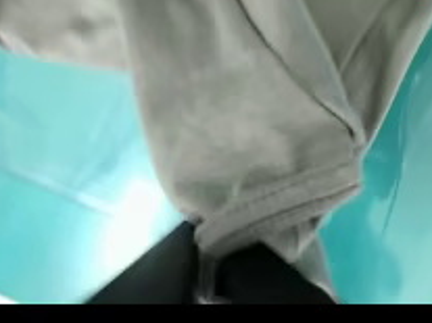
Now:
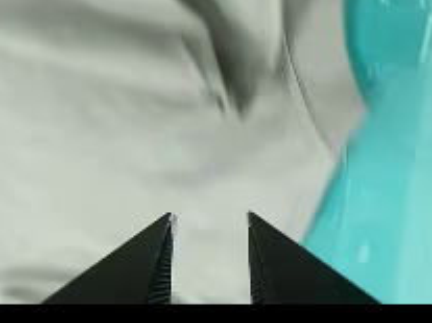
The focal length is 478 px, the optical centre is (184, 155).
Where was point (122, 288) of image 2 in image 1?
on the gripper
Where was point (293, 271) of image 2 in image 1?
on the gripper
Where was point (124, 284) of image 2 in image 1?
on the gripper
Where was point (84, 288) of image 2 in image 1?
on the gripper
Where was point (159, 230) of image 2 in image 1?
on the gripper
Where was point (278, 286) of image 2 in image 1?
on the gripper
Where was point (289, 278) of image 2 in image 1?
on the gripper
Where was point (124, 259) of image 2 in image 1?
on the gripper
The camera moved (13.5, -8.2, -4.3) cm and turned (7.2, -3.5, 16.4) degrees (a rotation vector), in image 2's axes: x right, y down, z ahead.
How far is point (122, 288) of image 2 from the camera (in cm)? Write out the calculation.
Match in image 1: it moves with the camera, so can't triangulate
Depth by eye: about 11.1 cm
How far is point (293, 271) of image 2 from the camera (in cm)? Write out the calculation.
Match in image 1: it moves with the camera, so can't triangulate
Depth by eye: about 11.8 cm
